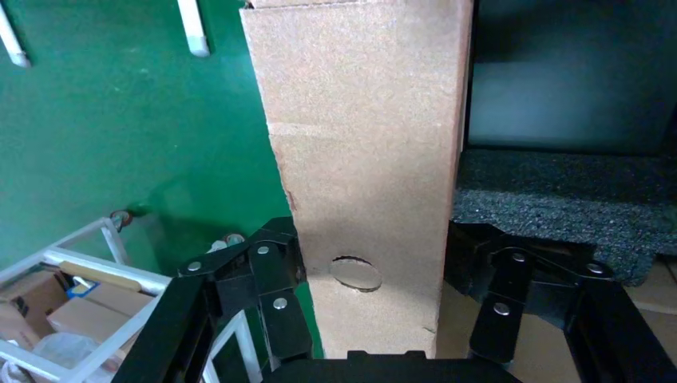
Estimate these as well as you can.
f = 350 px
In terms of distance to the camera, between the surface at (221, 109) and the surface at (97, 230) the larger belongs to the surface at (97, 230).
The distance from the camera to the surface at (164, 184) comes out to 1.56 metres.
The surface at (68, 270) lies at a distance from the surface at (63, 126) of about 0.71 metres.
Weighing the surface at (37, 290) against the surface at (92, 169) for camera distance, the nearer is the surface at (37, 290).
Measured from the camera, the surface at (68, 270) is 1.33 metres away.
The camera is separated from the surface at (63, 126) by 1.60 metres.
